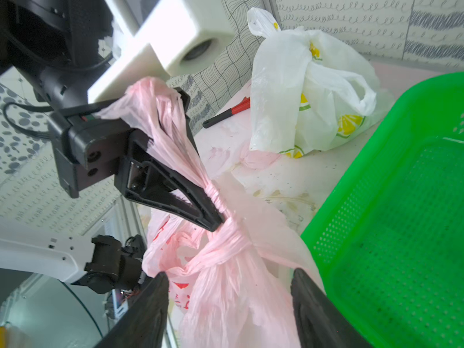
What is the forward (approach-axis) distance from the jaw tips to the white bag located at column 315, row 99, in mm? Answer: 286 mm
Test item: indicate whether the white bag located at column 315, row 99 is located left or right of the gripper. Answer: right
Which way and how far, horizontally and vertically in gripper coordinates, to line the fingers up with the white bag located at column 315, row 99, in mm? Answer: right by 148 mm and up by 40 mm
